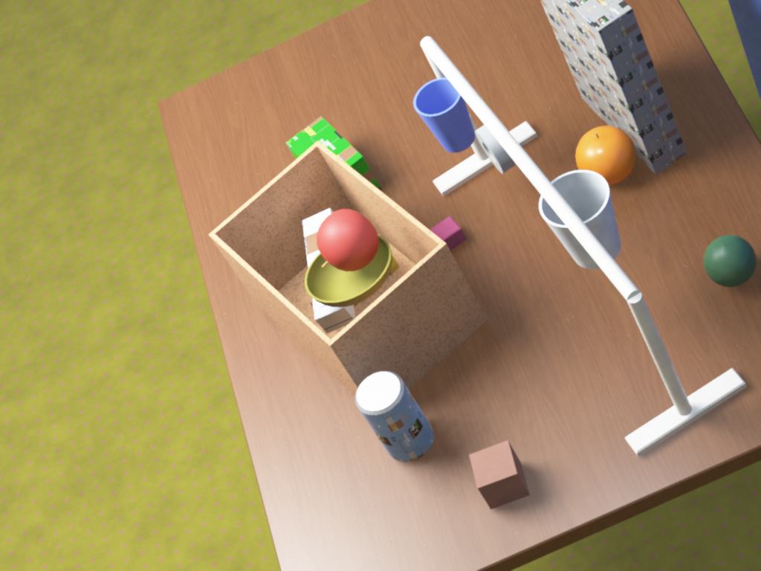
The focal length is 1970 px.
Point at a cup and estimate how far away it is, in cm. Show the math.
Location: (445, 114)
Opposite edges: (425, 85), (470, 145)
Size in pixels = sqrt((470 - 425)^2 + (145 - 85)^2) = 75 px
True size ≈ 10.2 cm
Distance from the camera = focal length * true size / size in pixels = 1970 * 10.2 / 75 = 267.9 cm
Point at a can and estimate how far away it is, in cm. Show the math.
Location: (394, 416)
Opposite edges: (374, 430), (416, 402)
Size in pixels = sqrt((416 - 374)^2 + (430 - 402)^2) = 50 px
True size ≈ 6.4 cm
Distance from the camera = focal length * true size / size in pixels = 1970 * 6.4 / 50 = 252.2 cm
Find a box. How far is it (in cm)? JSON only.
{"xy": [617, 74], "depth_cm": 254.1}
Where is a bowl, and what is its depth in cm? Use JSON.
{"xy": [348, 283], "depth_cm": 263.0}
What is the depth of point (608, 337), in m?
2.557
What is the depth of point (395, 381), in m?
2.482
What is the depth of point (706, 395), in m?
2.434
